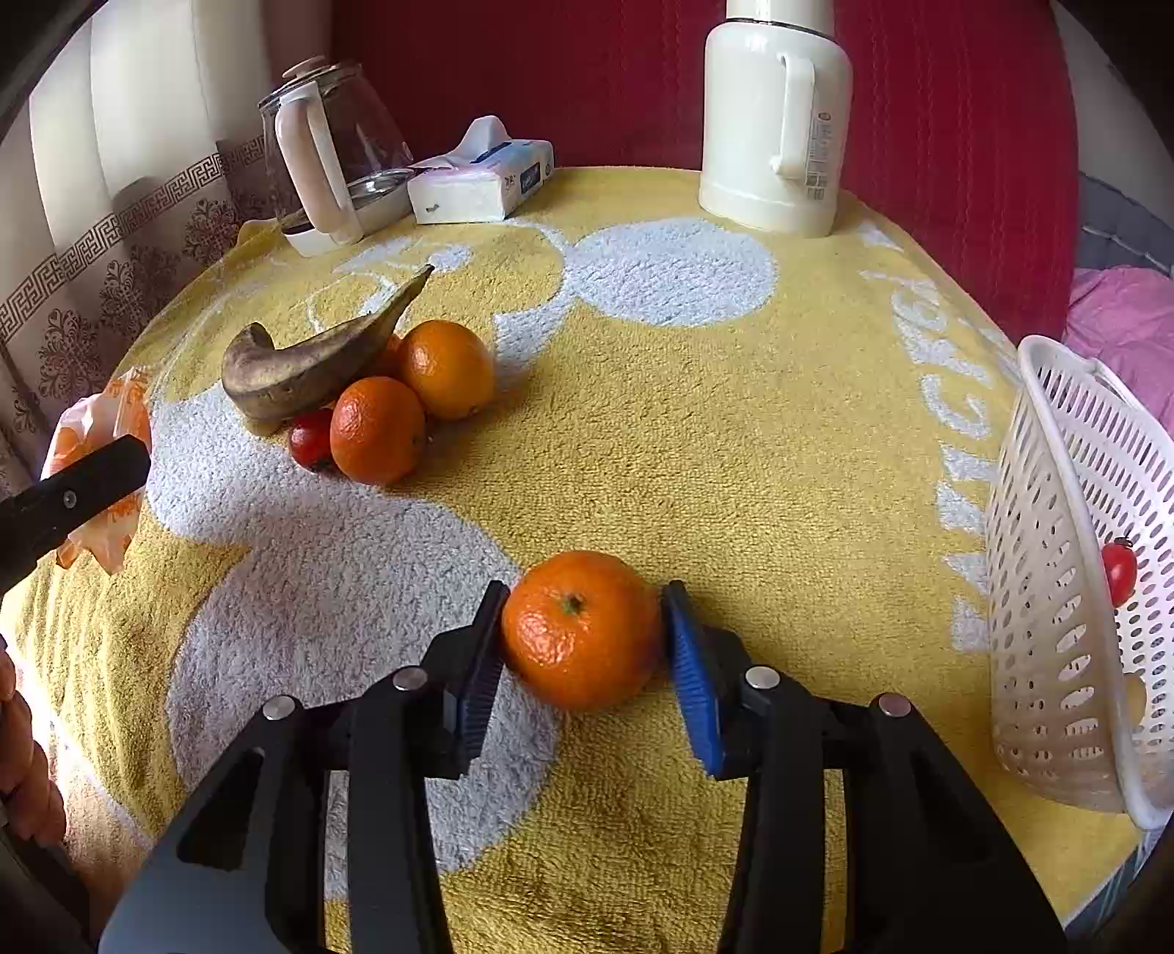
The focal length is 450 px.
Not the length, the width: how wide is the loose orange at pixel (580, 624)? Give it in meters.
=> 0.038 meters or so.
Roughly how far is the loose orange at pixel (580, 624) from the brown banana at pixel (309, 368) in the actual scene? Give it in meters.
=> roughly 0.127 meters
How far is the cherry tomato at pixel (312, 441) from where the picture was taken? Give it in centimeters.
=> Estimated at 15.3 centimeters.
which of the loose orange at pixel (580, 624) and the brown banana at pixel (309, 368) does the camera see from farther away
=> The brown banana is further away.
